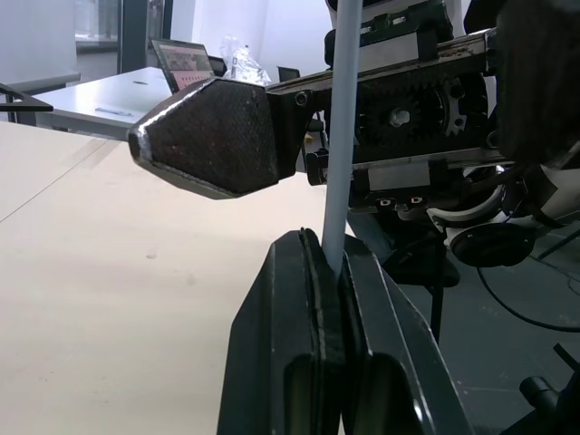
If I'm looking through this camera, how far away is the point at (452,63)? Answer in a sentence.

The point at (452,63) sits 11 cm from the camera.

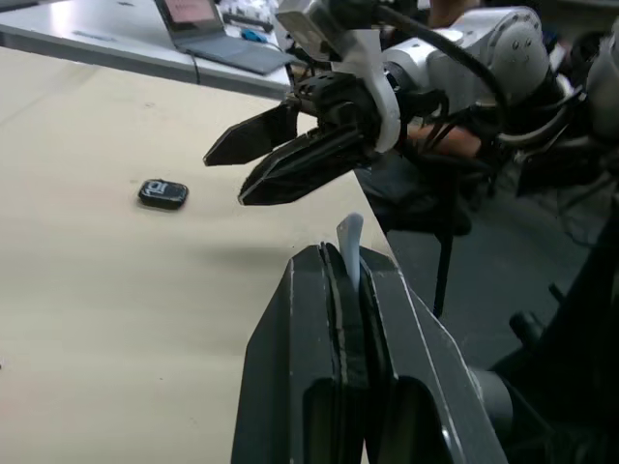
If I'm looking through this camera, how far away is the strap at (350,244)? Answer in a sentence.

The strap at (350,244) sits 8 cm from the camera.

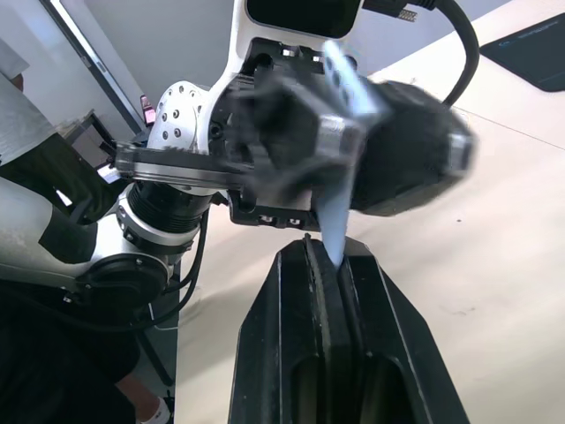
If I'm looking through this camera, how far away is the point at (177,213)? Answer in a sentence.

The point at (177,213) sits 25 cm from the camera.

